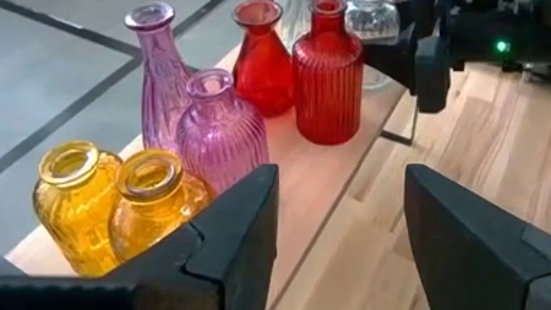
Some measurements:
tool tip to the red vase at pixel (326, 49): 26.6 cm
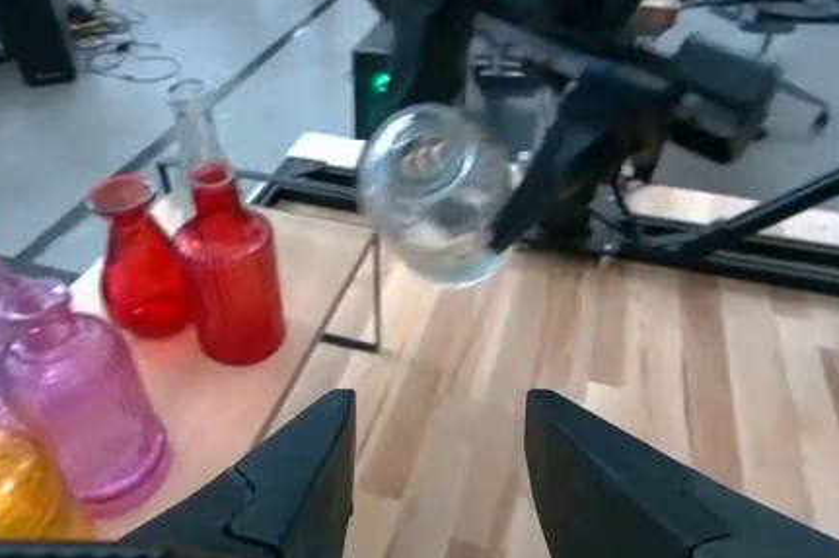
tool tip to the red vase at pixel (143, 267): 34.8 cm
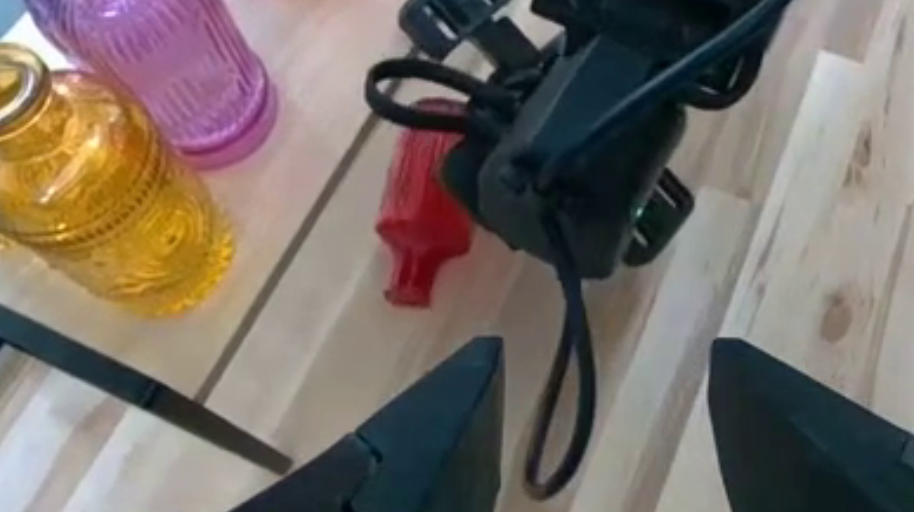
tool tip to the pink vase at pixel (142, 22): 25.6 cm
